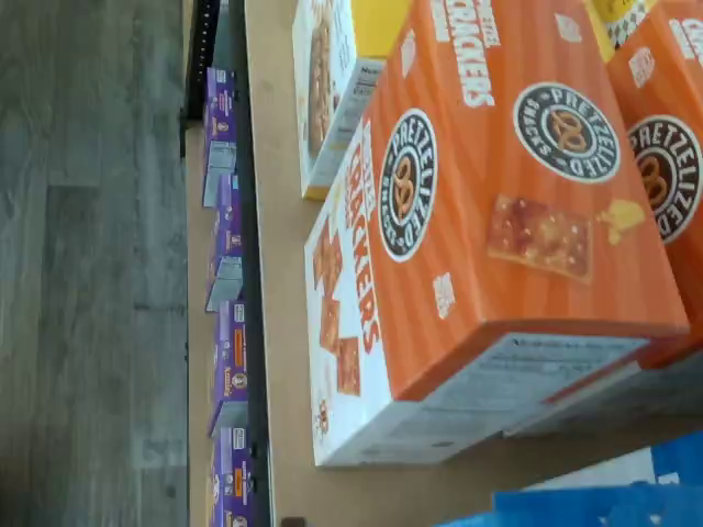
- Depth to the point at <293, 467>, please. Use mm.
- Approx. 359 mm.
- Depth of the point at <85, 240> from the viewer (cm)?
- Approx. 115.0 cm.
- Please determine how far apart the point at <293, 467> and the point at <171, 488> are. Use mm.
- Approx. 735 mm.
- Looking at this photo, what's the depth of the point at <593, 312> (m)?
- Approx. 0.193 m.
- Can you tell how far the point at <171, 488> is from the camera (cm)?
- Approx. 101.4 cm.
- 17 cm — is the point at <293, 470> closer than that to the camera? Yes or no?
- No.
